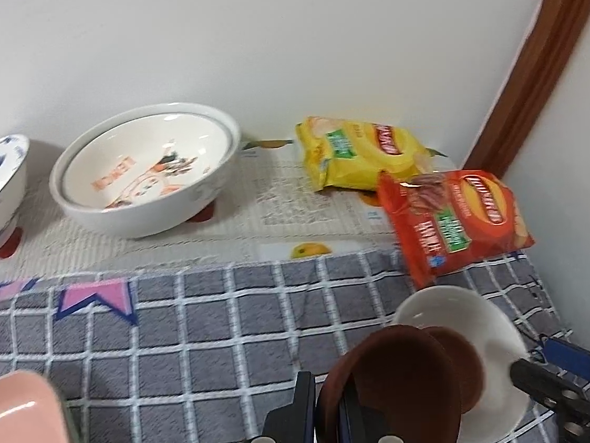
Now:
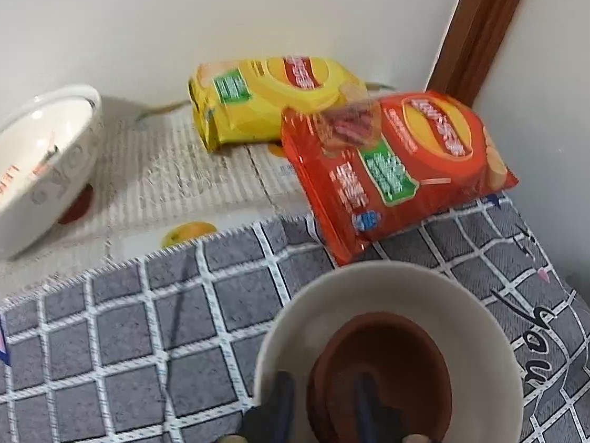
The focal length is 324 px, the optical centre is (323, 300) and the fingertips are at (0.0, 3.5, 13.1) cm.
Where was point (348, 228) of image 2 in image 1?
[424, 265]
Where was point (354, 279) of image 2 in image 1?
[439, 295]
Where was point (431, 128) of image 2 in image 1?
[480, 200]
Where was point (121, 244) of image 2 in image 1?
[258, 248]
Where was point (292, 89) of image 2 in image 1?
[382, 153]
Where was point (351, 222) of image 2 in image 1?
[426, 261]
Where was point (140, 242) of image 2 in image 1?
[273, 249]
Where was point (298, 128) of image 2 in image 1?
[392, 188]
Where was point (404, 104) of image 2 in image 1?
[462, 180]
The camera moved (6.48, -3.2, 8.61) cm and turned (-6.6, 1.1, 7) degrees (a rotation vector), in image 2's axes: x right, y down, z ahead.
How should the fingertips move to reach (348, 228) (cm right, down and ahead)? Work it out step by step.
Same point in image 1: (424, 265)
Lens distortion: too large to triangulate
Estimated depth ≈ 18.8 cm
Right of the camera = (x − centre x) × depth ÷ focal length = (348 − 323) × 18.8 ÷ 324 = 1.5 cm
Down from the camera = (y − centre y) × depth ÷ focal length = (228 − 300) × 18.8 ÷ 324 = -4.2 cm
From the fingertips = (right, down, depth) − fingertips = (1.5, -4.2, 18.8) − (0.0, 3.5, 13.1) = (1.5, -7.7, 5.7) cm
Is that point where the fingertips would close? no
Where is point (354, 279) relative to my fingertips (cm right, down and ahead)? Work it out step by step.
Same point in image 1: (439, 295)
Lens distortion: too large to triangulate
Estimated depth ≈ 14.8 cm
Right of the camera = (x − centre x) × depth ÷ focal length = (354 − 323) × 14.8 ÷ 324 = 1.4 cm
Down from the camera = (y − centre y) × depth ÷ focal length = (279 − 300) × 14.8 ÷ 324 = -1.0 cm
From the fingertips = (right, down, depth) − fingertips = (1.4, -1.0, 14.8) − (0.0, 3.5, 13.1) = (1.4, -4.5, 1.7) cm
Is that point where the fingertips would close? no
